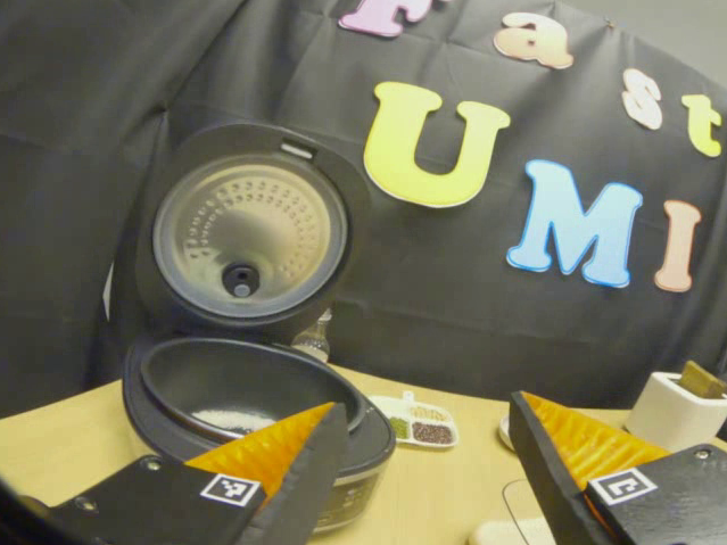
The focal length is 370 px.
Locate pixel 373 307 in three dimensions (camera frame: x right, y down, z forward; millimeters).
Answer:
(22, 94, 849)

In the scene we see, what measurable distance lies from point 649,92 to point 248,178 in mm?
1199

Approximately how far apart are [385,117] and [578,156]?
53.5 centimetres

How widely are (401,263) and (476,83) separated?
58.6 cm

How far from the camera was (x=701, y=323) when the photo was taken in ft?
2.67

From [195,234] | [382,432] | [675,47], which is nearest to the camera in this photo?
[382,432]

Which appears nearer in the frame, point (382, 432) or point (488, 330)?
point (382, 432)

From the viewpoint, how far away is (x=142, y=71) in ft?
2.05

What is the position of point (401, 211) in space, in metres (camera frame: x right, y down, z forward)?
(0.086, -0.163, 0.835)

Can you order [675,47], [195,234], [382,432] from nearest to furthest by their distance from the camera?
[382,432] → [195,234] → [675,47]

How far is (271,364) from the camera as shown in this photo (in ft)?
1.36

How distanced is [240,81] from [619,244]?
114.8cm

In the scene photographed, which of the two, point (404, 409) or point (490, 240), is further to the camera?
point (490, 240)

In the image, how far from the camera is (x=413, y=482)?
1.380 feet

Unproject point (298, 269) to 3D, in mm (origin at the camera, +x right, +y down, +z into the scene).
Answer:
(-80, -3, 442)

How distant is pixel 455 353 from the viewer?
855 millimetres

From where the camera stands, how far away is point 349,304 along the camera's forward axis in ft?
2.78

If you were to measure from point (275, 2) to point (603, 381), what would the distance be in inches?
64.12

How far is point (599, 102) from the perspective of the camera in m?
0.77

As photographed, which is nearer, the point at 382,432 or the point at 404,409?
the point at 382,432

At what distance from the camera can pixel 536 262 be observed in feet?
2.73

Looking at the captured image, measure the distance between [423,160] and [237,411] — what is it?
0.73 m

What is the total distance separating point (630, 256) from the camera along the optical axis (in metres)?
0.82
